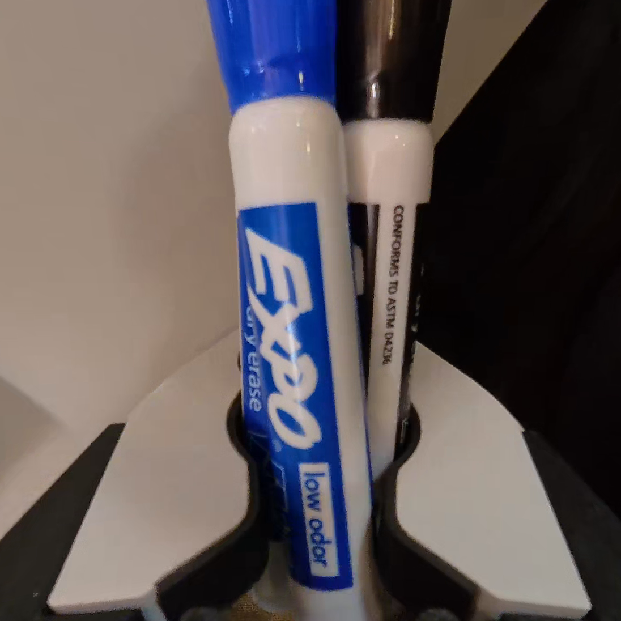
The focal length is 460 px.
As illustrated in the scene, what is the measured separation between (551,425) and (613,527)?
144 millimetres

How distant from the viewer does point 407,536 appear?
0.07 meters

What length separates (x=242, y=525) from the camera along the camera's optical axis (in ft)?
0.23

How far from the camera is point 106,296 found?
143 millimetres

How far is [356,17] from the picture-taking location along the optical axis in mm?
71

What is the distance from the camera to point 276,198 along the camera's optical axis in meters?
0.07

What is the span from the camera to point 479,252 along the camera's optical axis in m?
0.23

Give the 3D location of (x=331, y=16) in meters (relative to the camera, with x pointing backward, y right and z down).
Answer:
(-0.068, 0.003, -0.038)

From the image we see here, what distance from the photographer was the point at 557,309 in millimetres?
207

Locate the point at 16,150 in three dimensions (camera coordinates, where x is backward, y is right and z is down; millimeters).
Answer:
(-139, -82, -42)

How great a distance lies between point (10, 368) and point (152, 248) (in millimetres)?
58

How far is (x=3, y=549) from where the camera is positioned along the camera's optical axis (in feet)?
0.22

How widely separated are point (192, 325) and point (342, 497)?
0.09 m

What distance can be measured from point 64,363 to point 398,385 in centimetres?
11.0

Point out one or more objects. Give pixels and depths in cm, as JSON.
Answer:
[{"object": "blue marker", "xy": [284, 247], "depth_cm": 6.7}]
